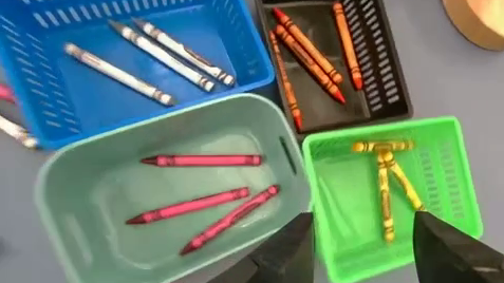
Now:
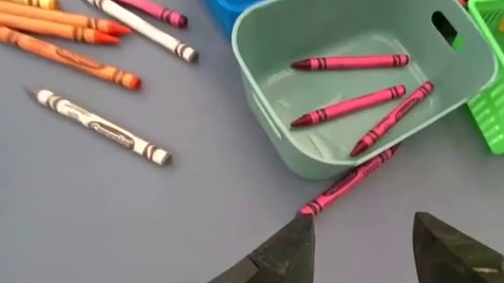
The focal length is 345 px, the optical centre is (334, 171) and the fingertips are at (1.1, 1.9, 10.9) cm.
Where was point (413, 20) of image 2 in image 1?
[265, 133]
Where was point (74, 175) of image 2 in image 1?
out of view
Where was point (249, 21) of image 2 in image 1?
[70, 154]
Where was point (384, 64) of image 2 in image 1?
[235, 163]
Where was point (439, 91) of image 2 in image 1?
[282, 196]
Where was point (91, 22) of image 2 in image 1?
out of view
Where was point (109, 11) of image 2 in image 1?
out of view
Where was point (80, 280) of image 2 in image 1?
out of view
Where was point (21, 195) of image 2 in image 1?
out of view
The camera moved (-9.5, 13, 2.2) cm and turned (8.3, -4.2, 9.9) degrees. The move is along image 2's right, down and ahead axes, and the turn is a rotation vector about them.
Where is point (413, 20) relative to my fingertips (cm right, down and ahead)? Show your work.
Match in image 1: (265, 133)
Lens distortion: small
Corrected for the turn = (265, 133) rotated by (-8.3, 4.2, -9.9) degrees = (290, 193)
Shift in y = 193 - 20 = 173 px
Pixels from centre = 193 - 171 = 22 px
Depth = (focal length * move down - pixels from centre * move ahead) / shift = (345 * 13 - 22 * 2.2) / 173 = (4485 - 48.4) / 173 = 4436.6 / 173 = 25.6 cm
Right of the camera = (x - centre x) * depth / focal length = (413 - 334) * 25.6 / 345 = 5.9 cm
Down from the camera = (y - centre y) * depth / focal length = (20 - 171) * 25.6 / 345 = -11.2 cm
Offset = (right, down, depth) - fingertips = (5.9, -11.2, 25.6) - (1.1, 1.9, 10.9) = (4.8, -13.1, 14.7) cm
Would closing now pinch that exact spot? no
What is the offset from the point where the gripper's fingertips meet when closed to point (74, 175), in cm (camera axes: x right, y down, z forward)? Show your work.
Match in image 1: out of view, so can't triangulate
Estimated depth: about 19.3 cm
Right of the camera: about -14.7 cm
Down from the camera: about 0.3 cm
Offset = (right, down, depth) - fingertips = (-14.7, 0.3, 19.3) - (1.1, 1.9, 10.9) = (-15.8, -1.6, 8.4) cm
Would closing now pinch that exact spot? no
